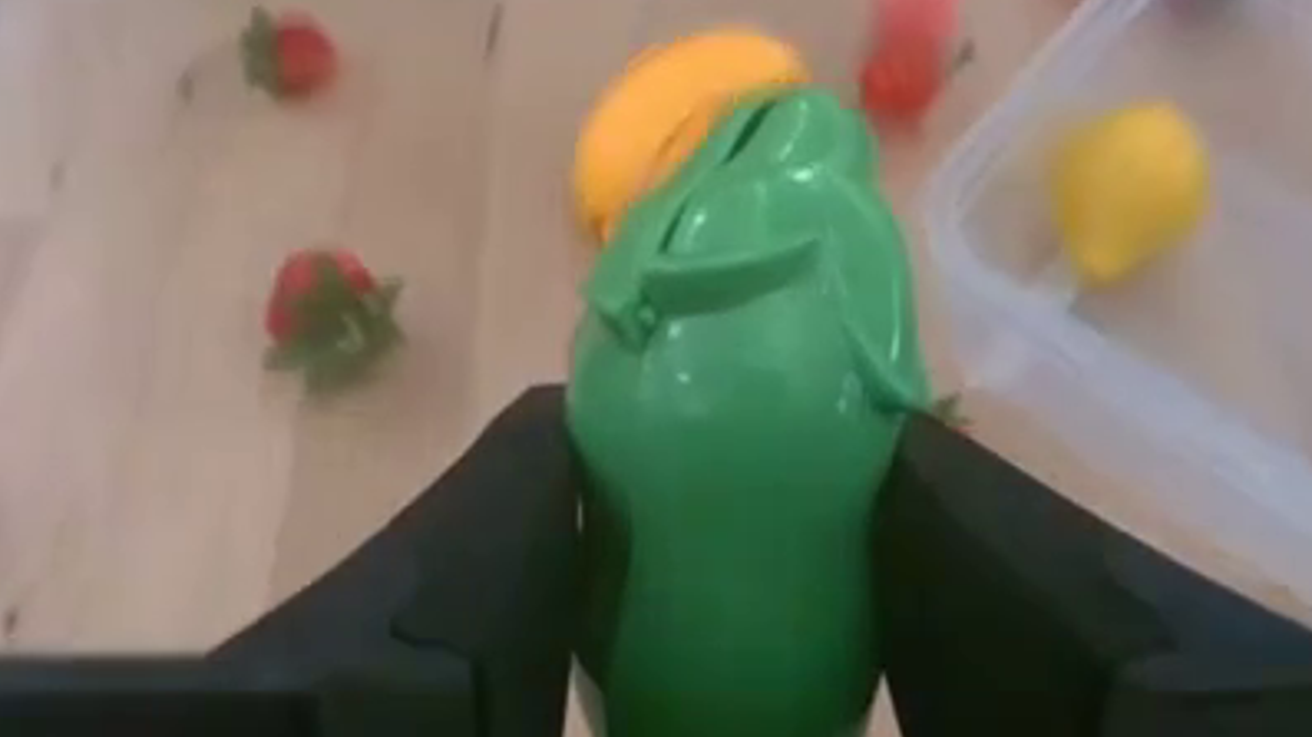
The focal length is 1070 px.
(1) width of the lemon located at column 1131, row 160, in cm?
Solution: 4.6
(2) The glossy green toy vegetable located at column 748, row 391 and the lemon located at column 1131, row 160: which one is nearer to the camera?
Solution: glossy green toy vegetable
